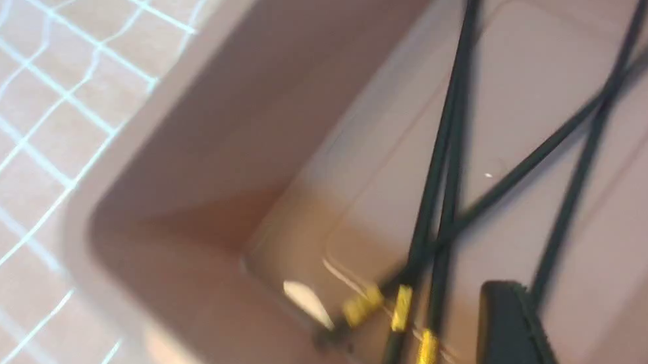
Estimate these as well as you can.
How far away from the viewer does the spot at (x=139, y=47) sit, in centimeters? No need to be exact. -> 42 cm
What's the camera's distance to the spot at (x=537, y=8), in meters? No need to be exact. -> 0.32 m
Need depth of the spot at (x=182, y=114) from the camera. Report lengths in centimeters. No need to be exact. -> 25 cm
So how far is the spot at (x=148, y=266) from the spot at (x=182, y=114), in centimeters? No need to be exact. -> 6 cm
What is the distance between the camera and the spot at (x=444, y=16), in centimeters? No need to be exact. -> 34 cm
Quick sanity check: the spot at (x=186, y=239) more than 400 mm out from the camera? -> No
